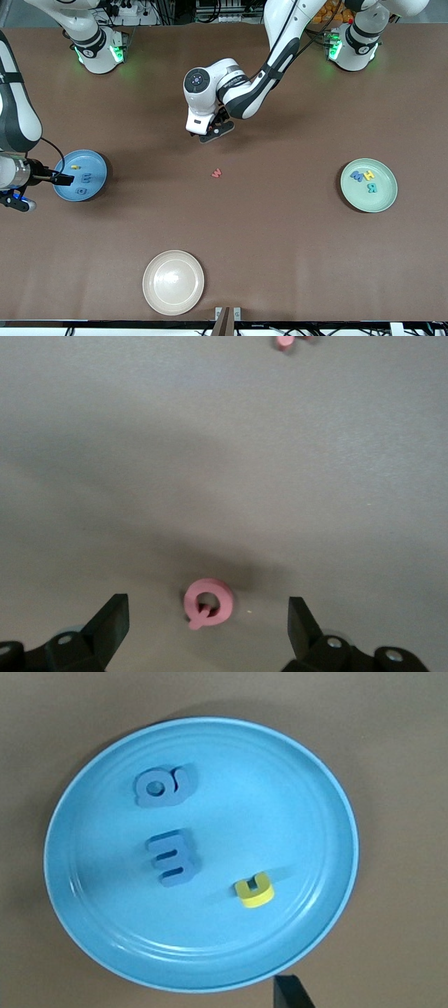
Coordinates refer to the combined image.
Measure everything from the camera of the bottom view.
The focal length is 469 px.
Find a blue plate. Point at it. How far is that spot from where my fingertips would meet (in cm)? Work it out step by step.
Where the fingertips would meet: pixel (136, 982), depth ≈ 16.4 cm
Blue plate: pixel (311, 836), depth ≈ 30.8 cm
Forward = object depth − fingertip depth = 30.8 − 16.4 = 14.4 cm
Right of the fingertips ≈ 10.5 cm
Down from the fingertips ≈ -4.5 cm
Straight-line distance = √(forward² + right² + down²) = √(14.4² + 10.5² + (-4.5)²) = 18.4 cm
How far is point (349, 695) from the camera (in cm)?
27.8
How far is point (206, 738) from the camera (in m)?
0.28
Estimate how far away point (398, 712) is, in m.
0.28
